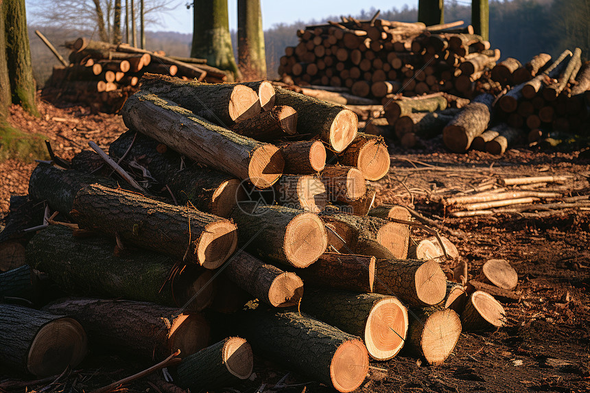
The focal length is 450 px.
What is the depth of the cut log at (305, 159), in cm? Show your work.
Endpoints: (282, 155), (326, 155)
Physical size ~ 37.9 cm
Apparent size = 326 - 282 = 44 px
Depth = focal length * physical size / apparent size = 450 * 37.9 / 44 = 387.6 cm
